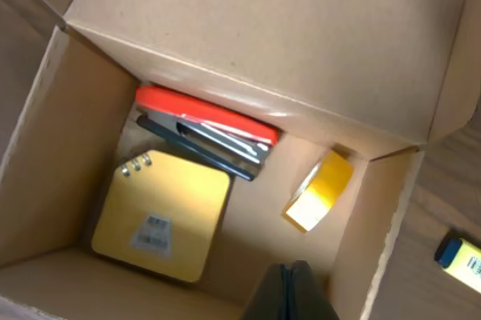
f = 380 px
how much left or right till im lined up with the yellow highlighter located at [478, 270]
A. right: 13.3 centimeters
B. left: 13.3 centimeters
A

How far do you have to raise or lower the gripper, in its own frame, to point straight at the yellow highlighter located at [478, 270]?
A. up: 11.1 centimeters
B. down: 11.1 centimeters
B

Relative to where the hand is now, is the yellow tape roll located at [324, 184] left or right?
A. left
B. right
B

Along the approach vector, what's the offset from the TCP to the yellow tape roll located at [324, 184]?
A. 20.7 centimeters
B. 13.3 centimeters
B

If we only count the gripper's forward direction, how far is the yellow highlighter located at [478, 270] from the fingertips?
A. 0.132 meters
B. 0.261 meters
A

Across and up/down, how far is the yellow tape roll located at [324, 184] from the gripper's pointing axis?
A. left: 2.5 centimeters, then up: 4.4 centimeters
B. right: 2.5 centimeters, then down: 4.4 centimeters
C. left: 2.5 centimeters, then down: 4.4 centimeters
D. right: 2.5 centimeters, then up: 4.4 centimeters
B

